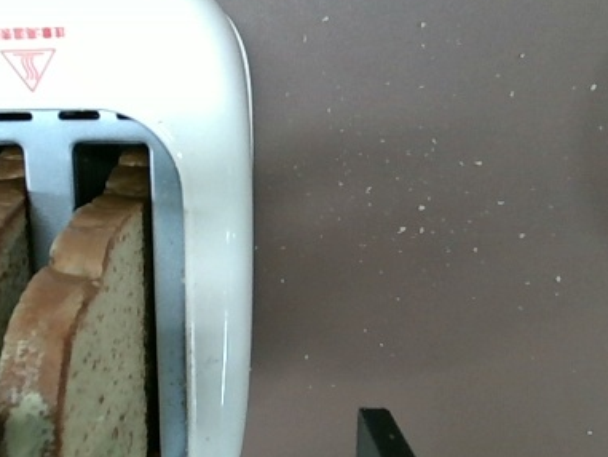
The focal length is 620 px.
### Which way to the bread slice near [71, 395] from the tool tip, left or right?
left

